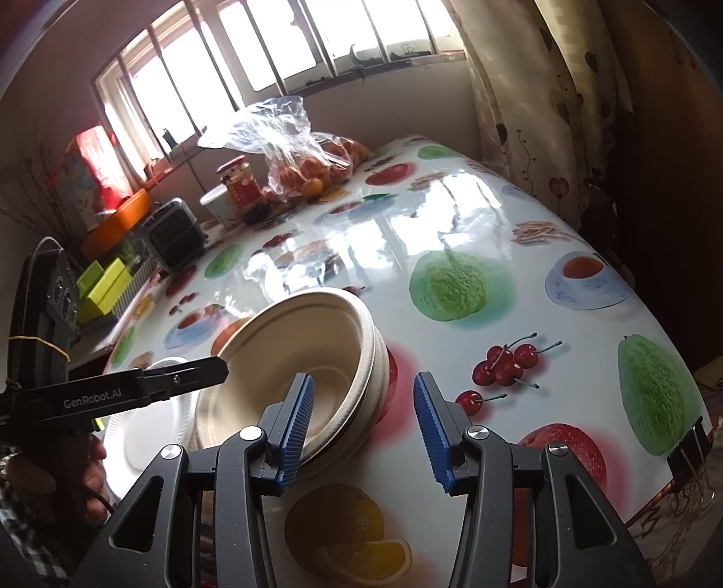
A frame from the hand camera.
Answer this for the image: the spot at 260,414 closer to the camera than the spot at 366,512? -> no
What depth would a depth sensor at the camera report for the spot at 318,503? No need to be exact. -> 0.14m
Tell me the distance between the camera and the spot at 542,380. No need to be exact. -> 0.15m
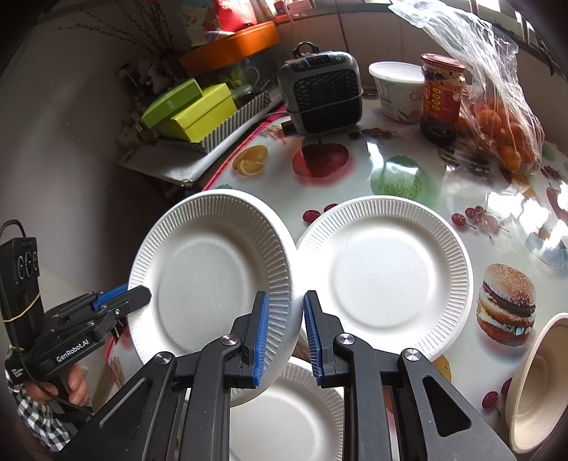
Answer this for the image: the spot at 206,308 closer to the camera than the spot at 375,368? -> no
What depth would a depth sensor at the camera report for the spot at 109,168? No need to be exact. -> 0.73m
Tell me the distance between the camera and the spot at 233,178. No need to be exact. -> 0.33m
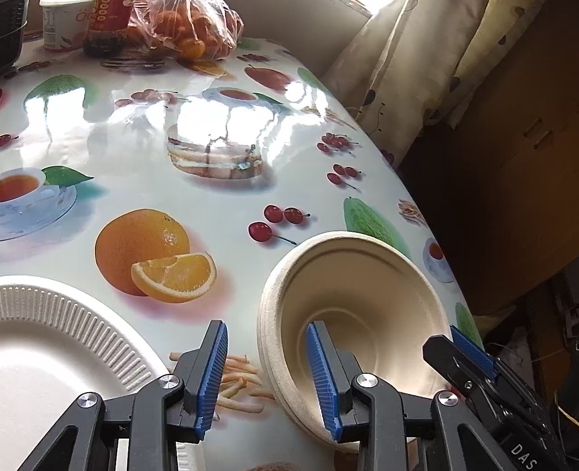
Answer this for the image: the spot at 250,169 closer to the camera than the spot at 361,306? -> no
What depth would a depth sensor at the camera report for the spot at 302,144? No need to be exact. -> 0.33m
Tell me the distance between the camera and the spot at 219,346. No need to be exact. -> 0.10m
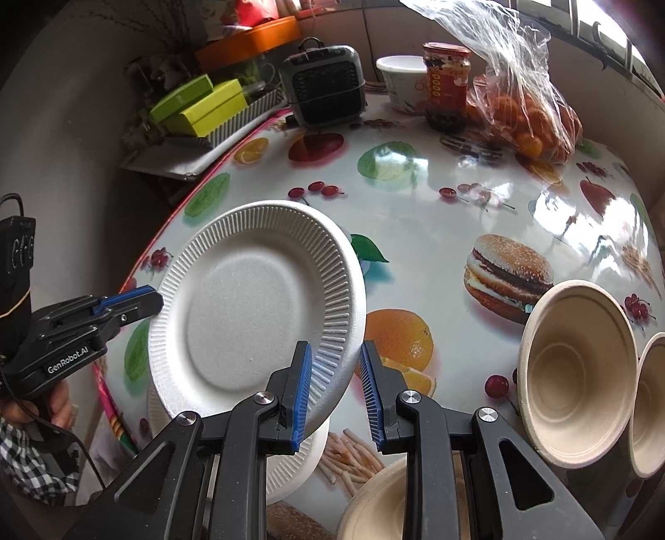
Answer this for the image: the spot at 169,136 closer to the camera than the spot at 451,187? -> no
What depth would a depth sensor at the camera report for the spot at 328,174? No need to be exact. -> 0.30m
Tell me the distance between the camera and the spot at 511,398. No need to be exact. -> 0.14m
